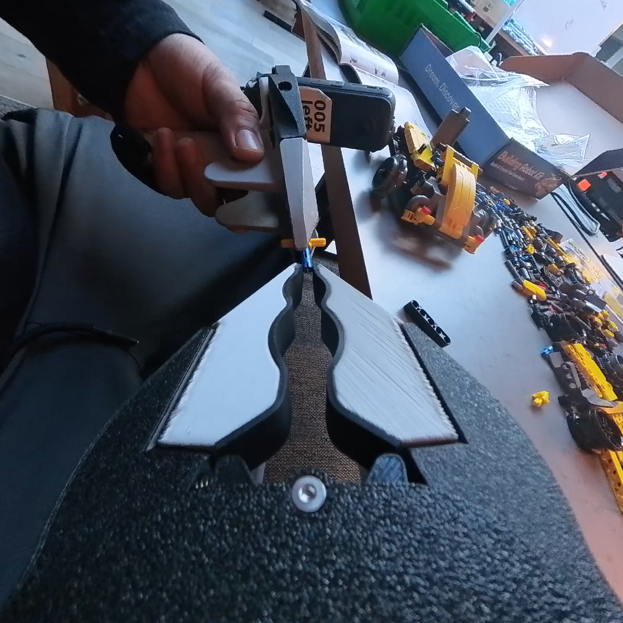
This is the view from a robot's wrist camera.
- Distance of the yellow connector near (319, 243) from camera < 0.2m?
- Yes
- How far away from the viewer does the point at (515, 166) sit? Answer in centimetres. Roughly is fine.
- About 46cm
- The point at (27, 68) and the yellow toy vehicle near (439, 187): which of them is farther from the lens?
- The point at (27, 68)
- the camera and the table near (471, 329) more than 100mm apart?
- Yes
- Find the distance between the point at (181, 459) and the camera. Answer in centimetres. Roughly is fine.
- About 6cm
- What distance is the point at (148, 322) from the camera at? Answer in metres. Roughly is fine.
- About 0.25m
